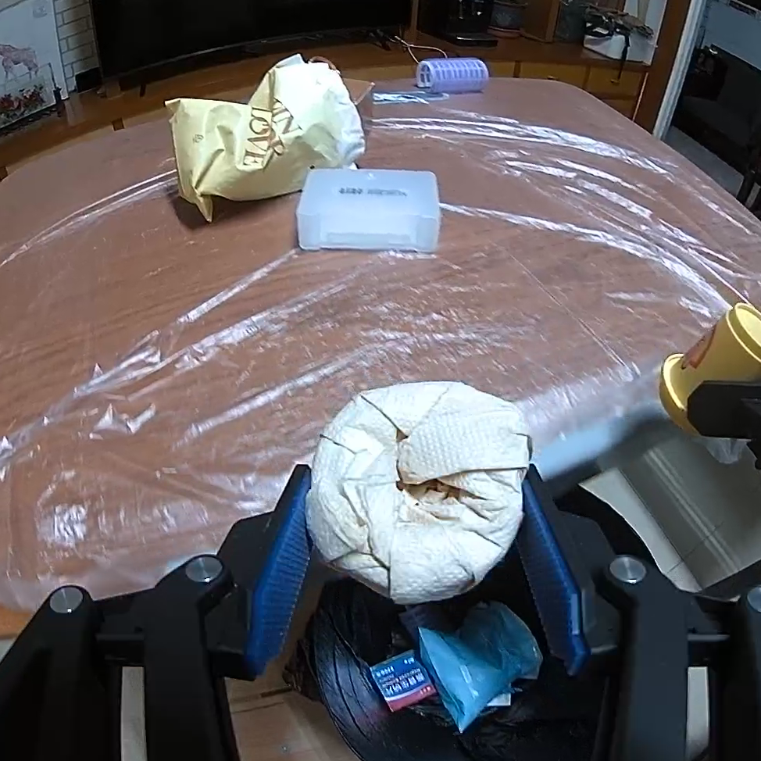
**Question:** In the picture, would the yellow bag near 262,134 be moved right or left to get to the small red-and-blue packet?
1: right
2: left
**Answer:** 1

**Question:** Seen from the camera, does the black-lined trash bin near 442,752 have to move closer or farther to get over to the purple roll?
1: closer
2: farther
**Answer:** 2

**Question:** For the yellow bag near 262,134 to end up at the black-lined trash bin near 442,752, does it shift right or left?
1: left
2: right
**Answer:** 2

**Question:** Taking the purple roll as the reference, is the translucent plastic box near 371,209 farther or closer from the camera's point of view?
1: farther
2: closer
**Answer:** 2

